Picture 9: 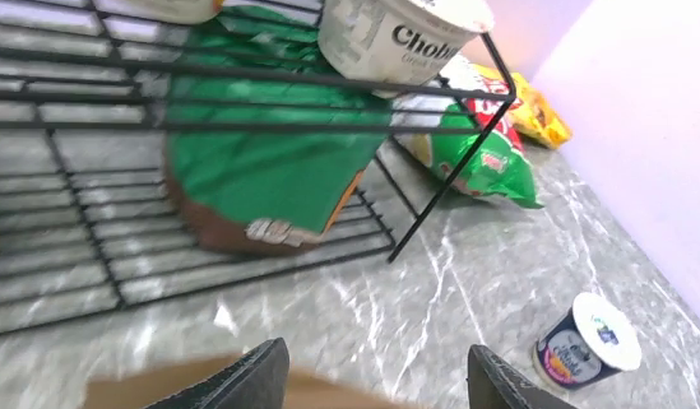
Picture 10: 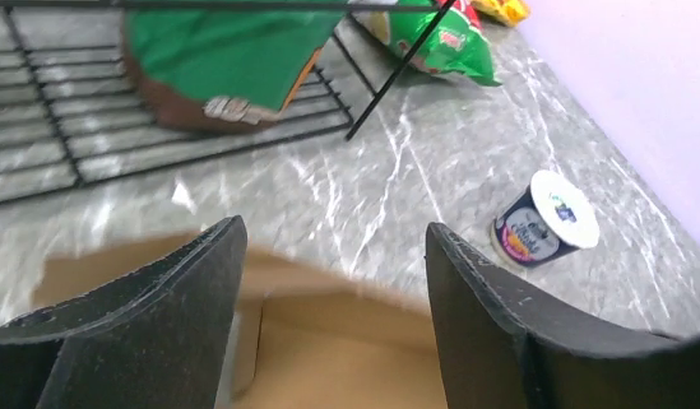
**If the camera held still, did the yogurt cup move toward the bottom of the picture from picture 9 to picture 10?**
No.

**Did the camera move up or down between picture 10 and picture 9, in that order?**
Up.

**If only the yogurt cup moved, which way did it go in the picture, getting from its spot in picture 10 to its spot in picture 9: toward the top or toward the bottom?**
Toward the bottom.

